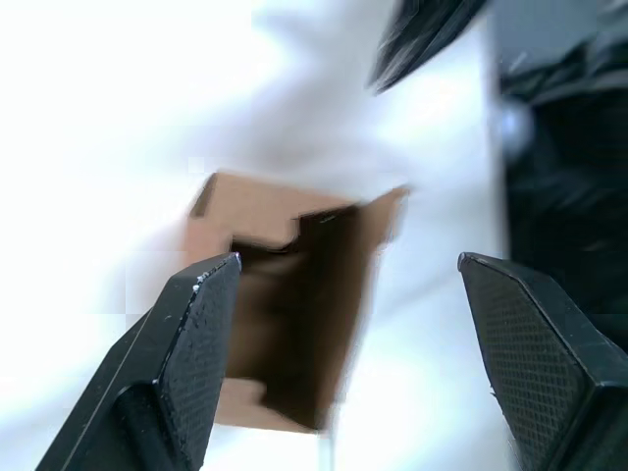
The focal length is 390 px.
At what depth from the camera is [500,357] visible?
8.0 centimetres

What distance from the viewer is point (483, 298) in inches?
3.51

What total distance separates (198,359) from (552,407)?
6.1cm

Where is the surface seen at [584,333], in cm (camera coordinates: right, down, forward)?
(4.4, 1.6, 6.2)

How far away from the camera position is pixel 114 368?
60 mm

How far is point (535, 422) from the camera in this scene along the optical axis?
0.07m

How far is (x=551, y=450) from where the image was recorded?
0.06 m

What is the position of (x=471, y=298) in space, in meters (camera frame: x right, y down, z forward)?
(0.039, 0.016, 0.097)

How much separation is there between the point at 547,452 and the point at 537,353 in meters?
0.02

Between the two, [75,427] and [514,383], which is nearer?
[75,427]

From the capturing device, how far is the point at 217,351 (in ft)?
0.26

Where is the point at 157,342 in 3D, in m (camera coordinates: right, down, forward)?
(-0.025, 0.018, 0.062)

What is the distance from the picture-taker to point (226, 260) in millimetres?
91

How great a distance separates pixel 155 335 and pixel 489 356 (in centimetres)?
7.0

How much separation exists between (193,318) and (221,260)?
2.3 cm

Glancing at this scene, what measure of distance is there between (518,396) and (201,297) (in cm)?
6.3

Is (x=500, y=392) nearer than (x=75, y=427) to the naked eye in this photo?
No

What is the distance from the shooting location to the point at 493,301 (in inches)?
3.30

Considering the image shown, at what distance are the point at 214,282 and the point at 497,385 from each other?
0.06m

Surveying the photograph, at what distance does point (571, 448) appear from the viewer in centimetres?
6.1
